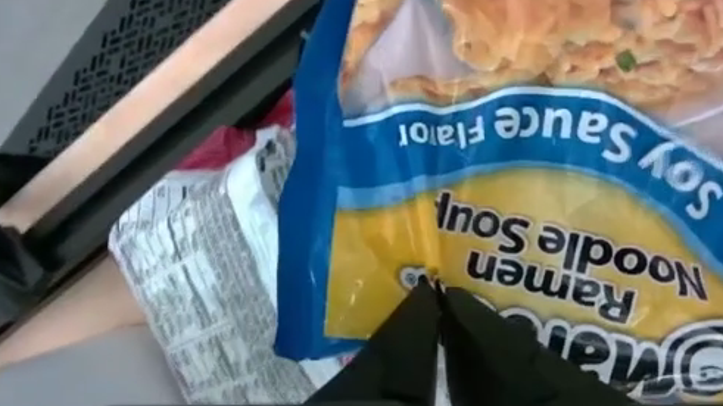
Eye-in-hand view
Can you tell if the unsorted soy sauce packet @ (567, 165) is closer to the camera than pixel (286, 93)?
yes
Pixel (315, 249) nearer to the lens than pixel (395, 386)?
no
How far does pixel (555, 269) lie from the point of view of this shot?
10 cm
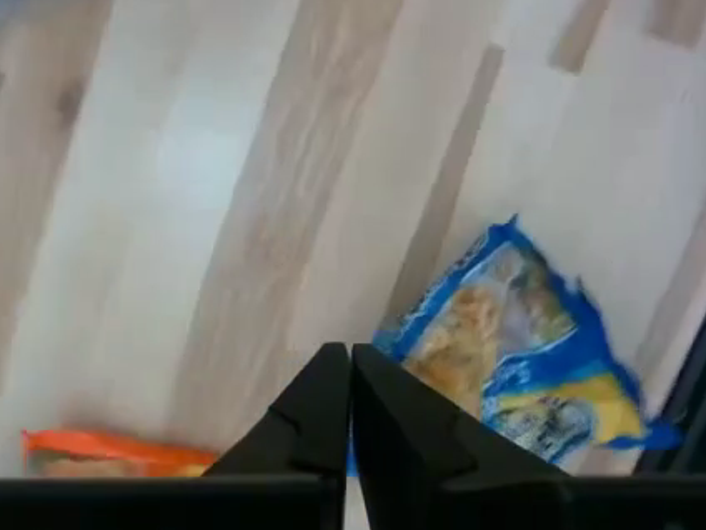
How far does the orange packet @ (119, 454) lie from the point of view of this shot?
25 cm
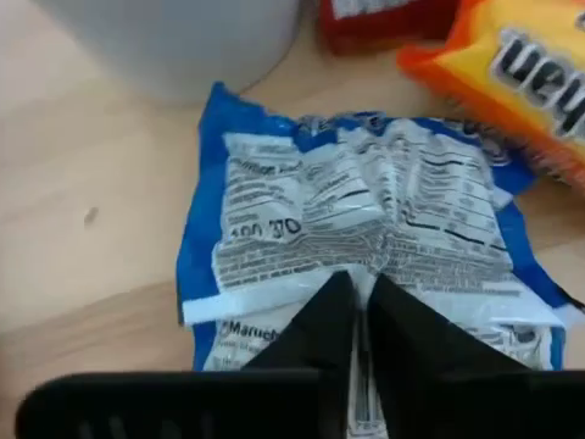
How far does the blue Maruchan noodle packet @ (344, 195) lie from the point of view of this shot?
11 cm
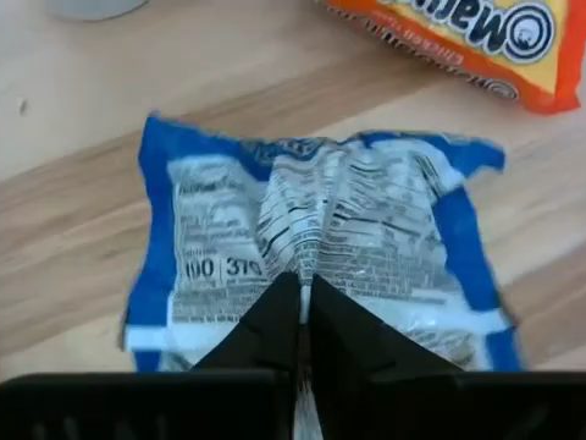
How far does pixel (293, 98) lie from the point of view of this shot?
19 cm
